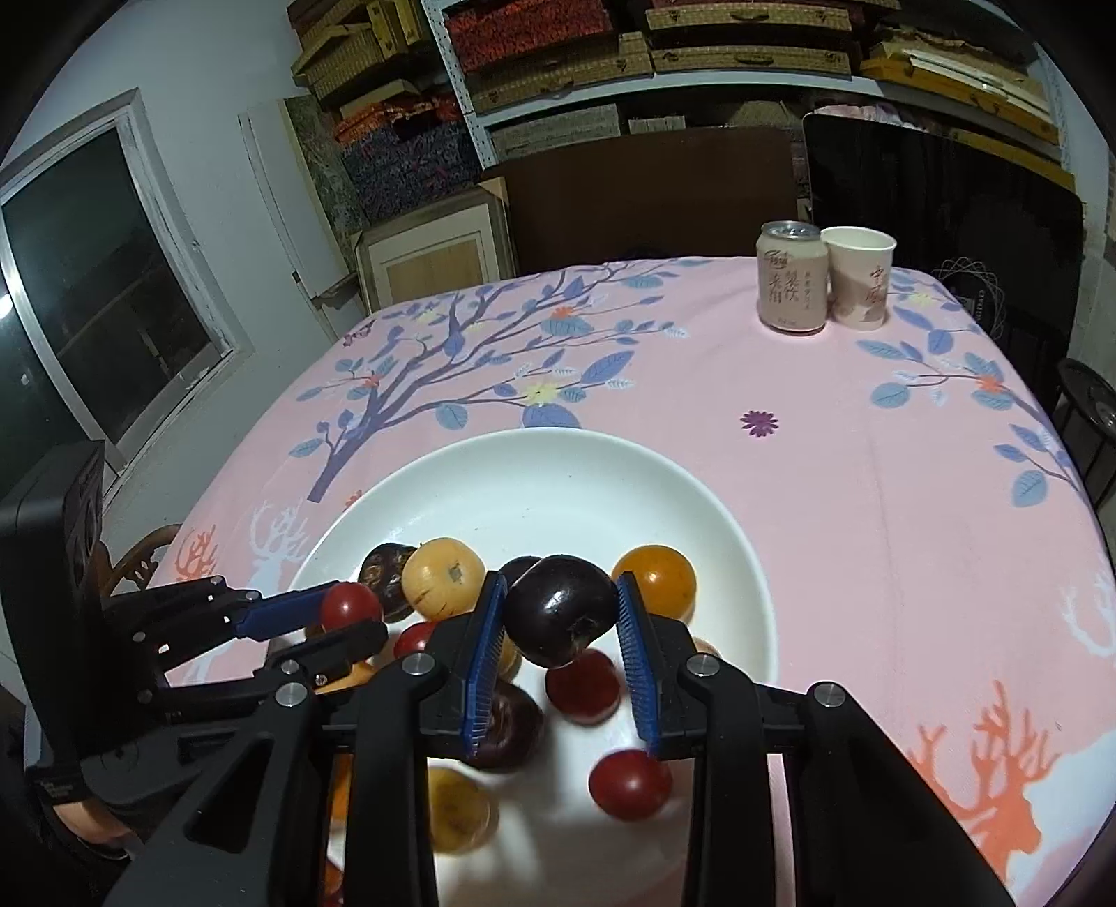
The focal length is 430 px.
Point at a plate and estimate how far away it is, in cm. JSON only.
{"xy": [558, 481], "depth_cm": 24.9}
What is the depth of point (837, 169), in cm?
67.0
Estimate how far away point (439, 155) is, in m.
1.113
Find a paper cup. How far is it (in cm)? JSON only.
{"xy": [858, 286], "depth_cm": 27.7}
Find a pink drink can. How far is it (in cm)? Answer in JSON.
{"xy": [792, 284], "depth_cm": 29.1}
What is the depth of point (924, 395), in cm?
23.2
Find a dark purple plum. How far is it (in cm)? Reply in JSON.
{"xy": [558, 611], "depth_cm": 10.7}
